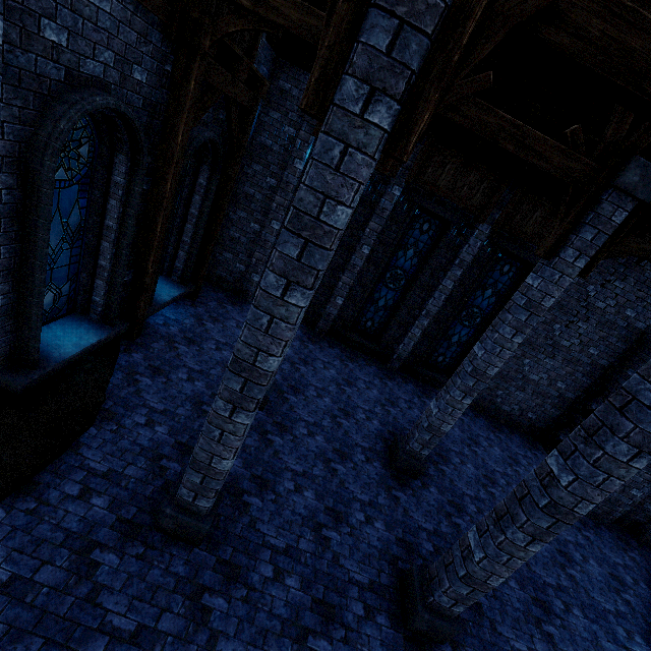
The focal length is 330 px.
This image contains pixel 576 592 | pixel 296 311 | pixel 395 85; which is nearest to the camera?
pixel 395 85

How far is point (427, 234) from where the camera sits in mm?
10602

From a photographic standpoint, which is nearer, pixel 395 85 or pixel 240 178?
pixel 395 85

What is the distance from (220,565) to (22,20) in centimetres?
669

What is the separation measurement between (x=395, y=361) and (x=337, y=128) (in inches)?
401

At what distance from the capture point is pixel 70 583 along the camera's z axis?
3.79 metres

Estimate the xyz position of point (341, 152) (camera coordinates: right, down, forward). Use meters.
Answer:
(0.13, -1.38, 2.58)

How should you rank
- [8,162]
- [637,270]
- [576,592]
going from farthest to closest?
[637,270], [576,592], [8,162]

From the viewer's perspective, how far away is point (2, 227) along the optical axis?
155 inches

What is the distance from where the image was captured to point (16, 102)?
11.4 feet

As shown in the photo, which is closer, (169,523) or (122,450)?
(169,523)

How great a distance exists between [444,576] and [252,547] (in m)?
2.85

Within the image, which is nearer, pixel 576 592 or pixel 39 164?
pixel 39 164

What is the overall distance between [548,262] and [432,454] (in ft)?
18.7

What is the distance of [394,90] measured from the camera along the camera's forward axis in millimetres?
2381

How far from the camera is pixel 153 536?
14.8 ft

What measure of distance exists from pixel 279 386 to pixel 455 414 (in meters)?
4.29

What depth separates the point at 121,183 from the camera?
5.44 metres

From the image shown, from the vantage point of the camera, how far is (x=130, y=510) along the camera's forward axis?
467cm

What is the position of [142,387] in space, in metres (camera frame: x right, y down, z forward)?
(-3.69, 1.24, 6.58)

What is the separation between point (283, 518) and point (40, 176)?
5.98 m

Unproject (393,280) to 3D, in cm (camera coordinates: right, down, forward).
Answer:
(235, -157, 1132)

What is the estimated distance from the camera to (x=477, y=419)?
11.9 m
